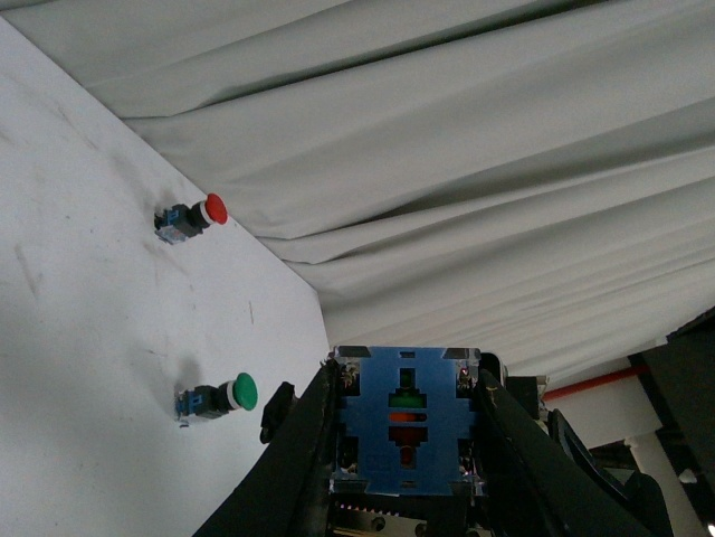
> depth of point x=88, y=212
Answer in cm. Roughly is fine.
41
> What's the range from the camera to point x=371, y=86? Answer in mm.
503
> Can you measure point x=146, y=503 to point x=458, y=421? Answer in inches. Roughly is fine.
15
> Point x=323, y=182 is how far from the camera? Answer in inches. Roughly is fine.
26
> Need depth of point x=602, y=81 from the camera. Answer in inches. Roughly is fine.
23
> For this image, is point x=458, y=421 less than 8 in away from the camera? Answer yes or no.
Yes.
